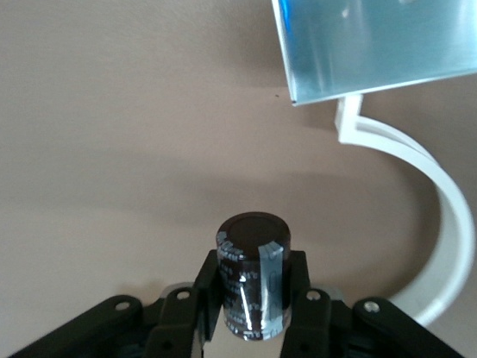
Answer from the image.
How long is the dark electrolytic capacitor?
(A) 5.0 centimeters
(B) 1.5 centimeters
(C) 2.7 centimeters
A
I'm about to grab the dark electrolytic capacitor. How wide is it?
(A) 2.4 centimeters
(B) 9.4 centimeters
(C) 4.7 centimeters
A
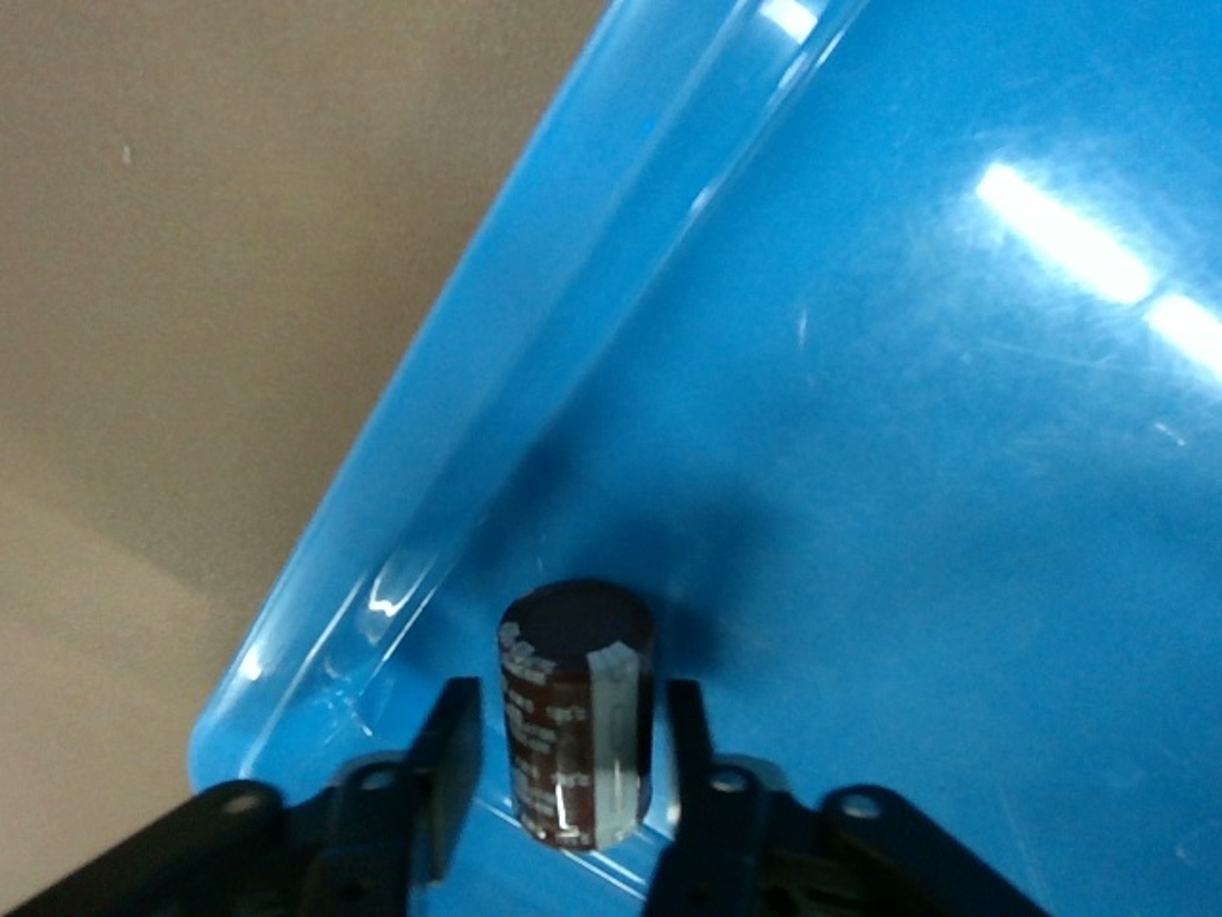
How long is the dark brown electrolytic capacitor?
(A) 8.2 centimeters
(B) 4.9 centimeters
B
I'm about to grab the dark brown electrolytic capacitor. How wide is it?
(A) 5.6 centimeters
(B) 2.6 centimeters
B
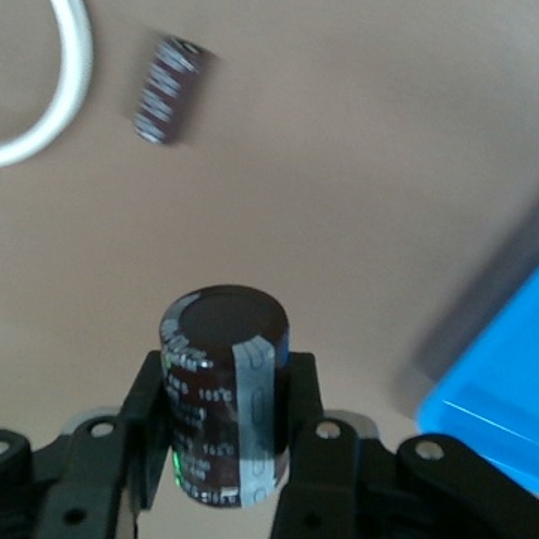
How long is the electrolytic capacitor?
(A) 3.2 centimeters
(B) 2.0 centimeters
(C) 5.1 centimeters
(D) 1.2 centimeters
C
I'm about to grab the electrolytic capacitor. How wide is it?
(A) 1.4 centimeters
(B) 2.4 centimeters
B
